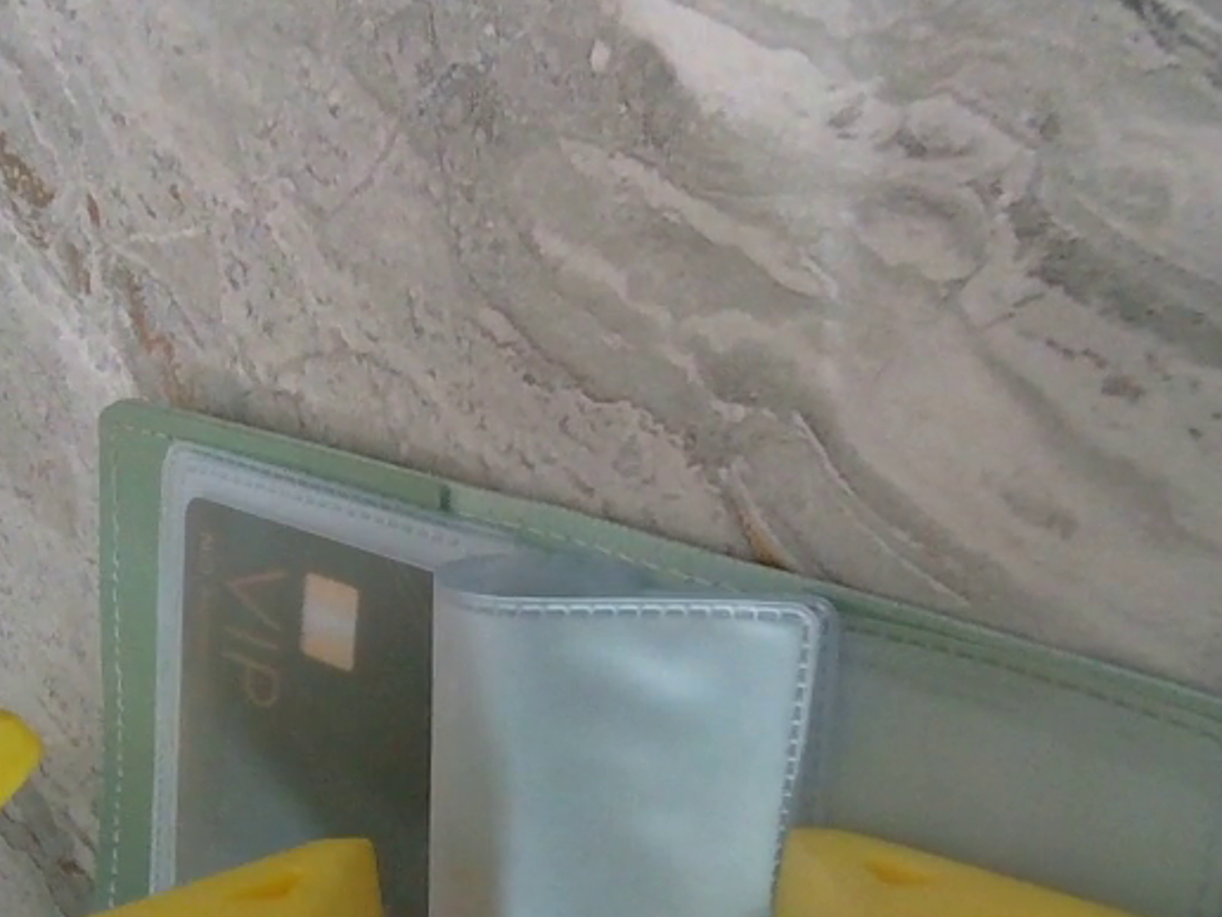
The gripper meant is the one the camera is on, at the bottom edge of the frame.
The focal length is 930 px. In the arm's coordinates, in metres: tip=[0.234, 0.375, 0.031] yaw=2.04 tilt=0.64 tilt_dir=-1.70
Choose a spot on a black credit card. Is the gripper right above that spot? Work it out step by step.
Black credit card: pixel (304, 626)
Where the gripper would land: (587, 875)
Gap right in the picture ≈ -0.042 m
Gap up in the picture ≈ 0.021 m
Picture right, in the arm's axes = (cos(yaw), sin(yaw)) = (cos(2.04), sin(2.04)) = (-0.452, 0.892)
Picture up, in the arm's axes = (-sin(yaw), cos(yaw)) = (-0.892, -0.452)
Move = gap right * picture right + gap up * picture up = -0.042 * (-0.452, 0.892) + 0.021 * (-0.892, -0.452) = (0.000, -0.047) m
Target = tip + move = (0.234, 0.375) + (0.000, -0.047) = (0.234, 0.328) m
Distance to move = sqrt(0.000^2 + (-0.047)^2) = 0.047 m
Lined up (within 0.02 m)? 0.047 >= 0.02, so no
